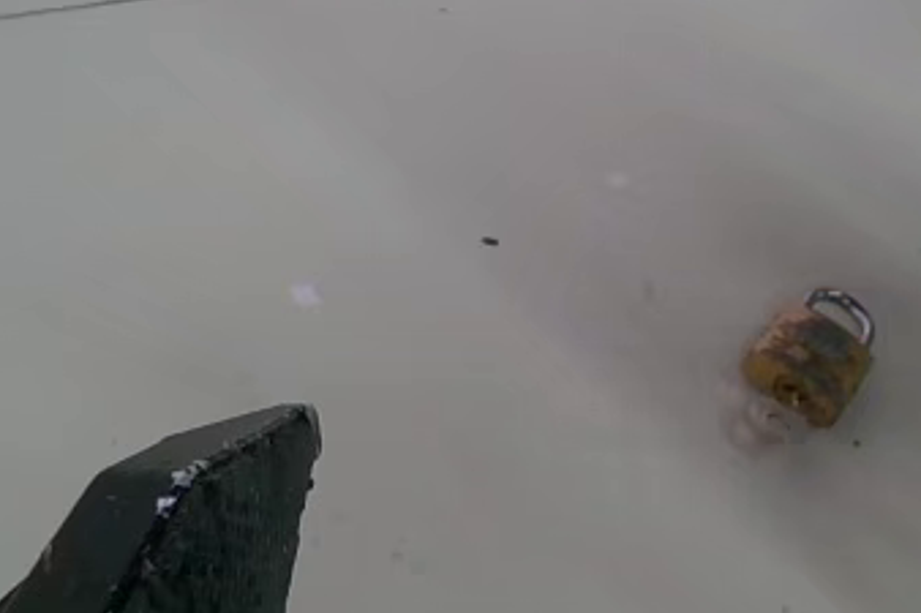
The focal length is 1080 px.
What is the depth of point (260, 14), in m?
0.264
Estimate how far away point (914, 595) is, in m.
0.203
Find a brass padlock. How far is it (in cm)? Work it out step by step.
Location: (807, 358)
Endpoints: (773, 322), (863, 382)
Size in the image = √((863 - 773)² + (382 - 322)²) = 108 px
Physical size ≈ 2.3 cm
Depth = focal length × physical size / size in the image = 1080 × 2.3 / 108 = 23.0 cm
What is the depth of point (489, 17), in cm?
29.8
